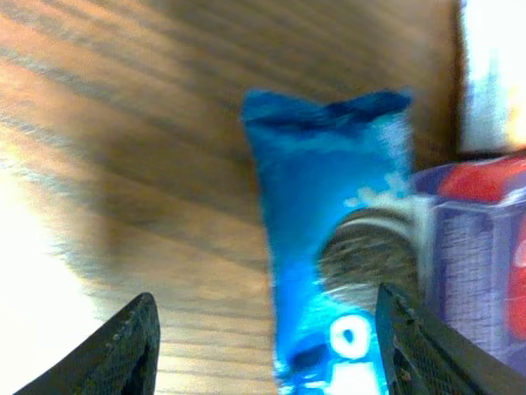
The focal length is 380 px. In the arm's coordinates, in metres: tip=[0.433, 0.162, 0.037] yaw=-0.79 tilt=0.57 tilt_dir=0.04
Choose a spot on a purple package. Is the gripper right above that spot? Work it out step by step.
Purple package: at (525, 219)
Spot straight below the gripper: (208, 276)
Error right in the image ≈ 0.087 m
Error up in the image ≈ 0.022 m
Image right, in the arm's axes = (cos(yaw), sin(yaw)) = (cos(-0.79), sin(-0.79)) = (0.704, -0.710)
Image up, in the arm's axes = (-sin(yaw), cos(yaw)) = (0.710, 0.704)
Move = error right · image right + error up · image up = 0.087 · (0.704, -0.710) + 0.022 · (0.710, 0.704) = (0.077, -0.046) m
New position = tip + move = (0.433, 0.162) + (0.077, -0.046) = (0.510, 0.116) m
Distance to move = √(0.077² + (-0.046)²) = 0.090 m
Lined up (within 0.02 m)? 0.090 ≥ 0.02, so no
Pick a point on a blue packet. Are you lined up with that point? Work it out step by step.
Blue packet: at (332, 149)
Spot straight below the gripper: (208, 276)
Error right in the image ≈ 0.037 m
Error up in the image ≈ 0.045 m
Image right, in the arm's axes = (cos(yaw), sin(yaw)) = (cos(-0.79), sin(-0.79)) = (0.704, -0.710)
Image up, in the arm's axes = (-sin(yaw), cos(yaw)) = (0.710, 0.704)
Move = error right · image right + error up · image up = 0.037 · (0.704, -0.710) + 0.045 · (0.710, 0.704) = (0.058, 0.005) m
New position = tip + move = (0.433, 0.162) + (0.058, 0.005) = (0.491, 0.167) m
Distance to move = √(0.058² + 0.005²) = 0.058 m
Lined up (within 0.02 m)? 0.058 ≥ 0.02, so no
